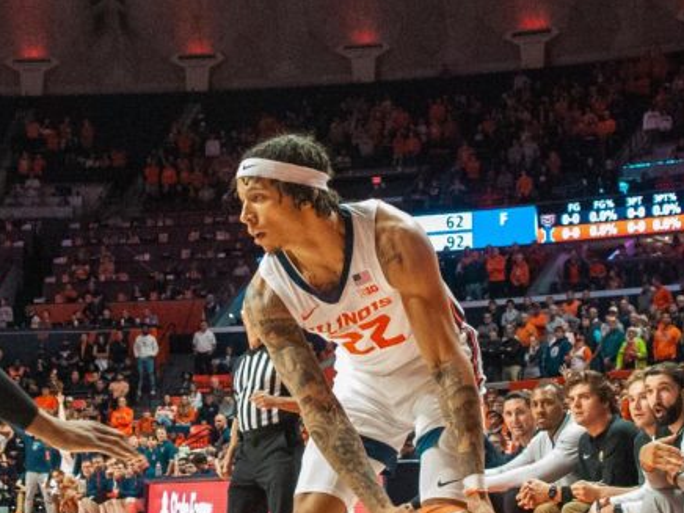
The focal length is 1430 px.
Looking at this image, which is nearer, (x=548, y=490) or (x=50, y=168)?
(x=548, y=490)

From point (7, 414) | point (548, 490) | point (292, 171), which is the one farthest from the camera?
point (548, 490)

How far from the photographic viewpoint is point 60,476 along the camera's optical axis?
67.3 ft

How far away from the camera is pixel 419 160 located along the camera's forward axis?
30.9m

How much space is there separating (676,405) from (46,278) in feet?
81.0

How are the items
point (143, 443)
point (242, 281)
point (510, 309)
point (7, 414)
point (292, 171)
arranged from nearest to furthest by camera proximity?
point (7, 414), point (292, 171), point (143, 443), point (510, 309), point (242, 281)

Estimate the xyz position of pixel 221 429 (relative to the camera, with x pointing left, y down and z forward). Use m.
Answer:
(1.79, 2.57, 21.20)

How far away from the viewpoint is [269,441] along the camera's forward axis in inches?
339

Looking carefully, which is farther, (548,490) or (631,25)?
(631,25)

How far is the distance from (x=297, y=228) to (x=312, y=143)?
294mm

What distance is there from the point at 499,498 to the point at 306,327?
4.33 metres

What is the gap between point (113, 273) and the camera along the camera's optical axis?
30.1 meters

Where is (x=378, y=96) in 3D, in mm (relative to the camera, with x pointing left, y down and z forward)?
(-822, -3605, 32258)

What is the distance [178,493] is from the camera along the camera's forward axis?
56.2 ft

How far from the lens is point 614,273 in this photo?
25.2m

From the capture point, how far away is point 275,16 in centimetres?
3211

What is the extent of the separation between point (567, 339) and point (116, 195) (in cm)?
1540

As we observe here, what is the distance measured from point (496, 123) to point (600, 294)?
737 centimetres

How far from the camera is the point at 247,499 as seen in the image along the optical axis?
8.83m

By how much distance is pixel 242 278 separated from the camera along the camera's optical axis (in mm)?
29309

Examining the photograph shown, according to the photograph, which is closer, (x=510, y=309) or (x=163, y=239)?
(x=510, y=309)

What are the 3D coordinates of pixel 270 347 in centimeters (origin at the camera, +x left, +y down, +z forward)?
(22, 28, 442)

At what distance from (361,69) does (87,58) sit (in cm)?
642
